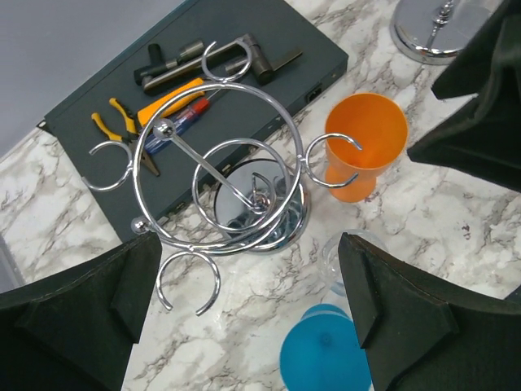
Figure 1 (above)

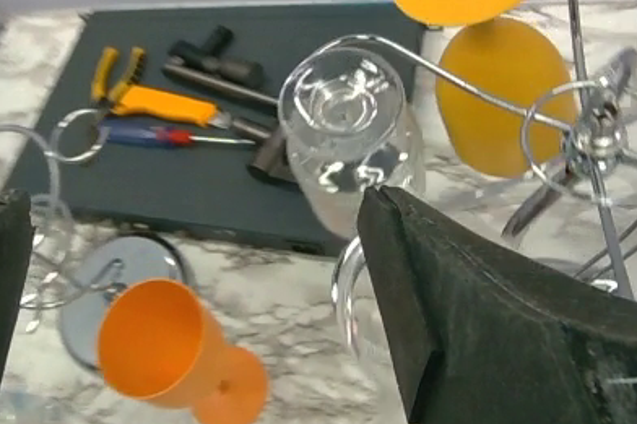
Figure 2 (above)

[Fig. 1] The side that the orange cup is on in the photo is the right.
